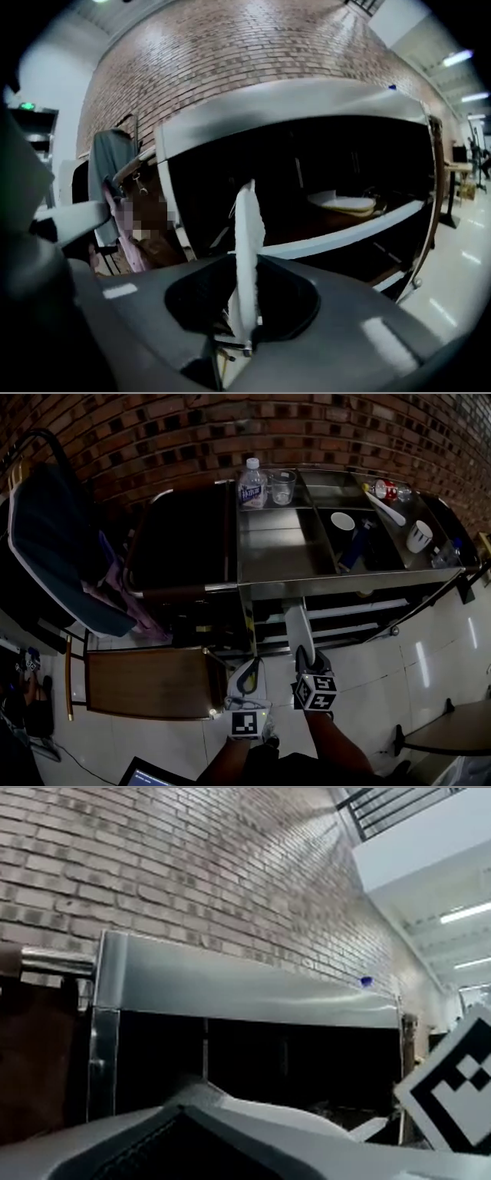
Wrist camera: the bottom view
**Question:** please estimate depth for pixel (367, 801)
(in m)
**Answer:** Approximately 2.91 meters.

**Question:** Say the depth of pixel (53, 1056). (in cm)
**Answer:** 18 centimeters.

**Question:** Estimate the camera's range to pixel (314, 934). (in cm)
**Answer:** 148 centimeters, roughly.

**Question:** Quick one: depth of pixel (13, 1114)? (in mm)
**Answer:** It's roughly 136 millimeters from the lens.

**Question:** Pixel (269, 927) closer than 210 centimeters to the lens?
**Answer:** Yes.

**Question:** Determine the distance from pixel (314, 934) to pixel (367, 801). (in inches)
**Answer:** Around 117 inches.

